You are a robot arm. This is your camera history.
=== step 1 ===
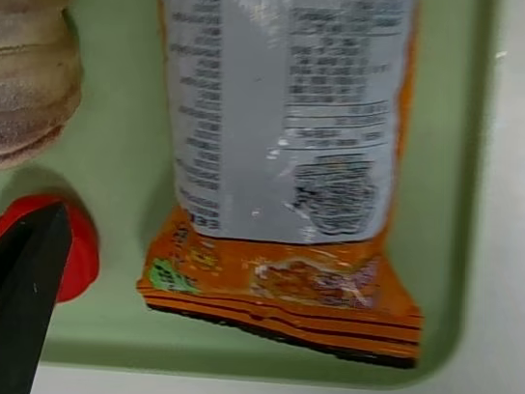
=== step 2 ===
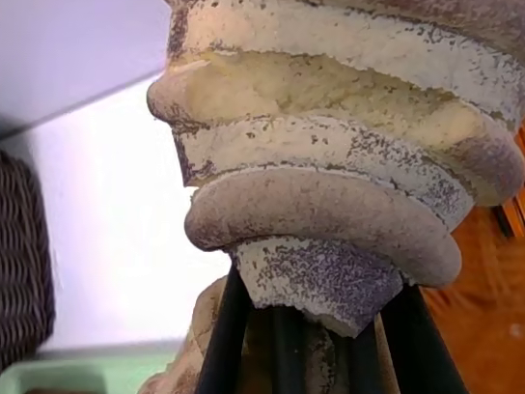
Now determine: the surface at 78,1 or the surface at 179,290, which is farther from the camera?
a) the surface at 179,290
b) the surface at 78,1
a)
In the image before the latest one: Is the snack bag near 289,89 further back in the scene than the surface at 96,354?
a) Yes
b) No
b)
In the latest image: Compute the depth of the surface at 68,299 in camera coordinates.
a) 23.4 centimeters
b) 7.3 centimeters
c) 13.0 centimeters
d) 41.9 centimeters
d)
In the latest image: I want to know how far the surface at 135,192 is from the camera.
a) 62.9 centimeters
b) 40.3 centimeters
b)
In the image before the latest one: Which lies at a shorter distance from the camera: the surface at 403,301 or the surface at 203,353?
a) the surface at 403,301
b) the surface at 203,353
a)
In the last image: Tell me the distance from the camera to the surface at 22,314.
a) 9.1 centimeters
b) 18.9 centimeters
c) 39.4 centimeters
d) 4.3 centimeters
c)
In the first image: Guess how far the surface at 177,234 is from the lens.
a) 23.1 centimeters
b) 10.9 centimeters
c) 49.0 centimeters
a)
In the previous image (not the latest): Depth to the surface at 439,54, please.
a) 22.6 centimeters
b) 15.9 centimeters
a)
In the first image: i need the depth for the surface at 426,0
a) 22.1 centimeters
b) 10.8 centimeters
a)
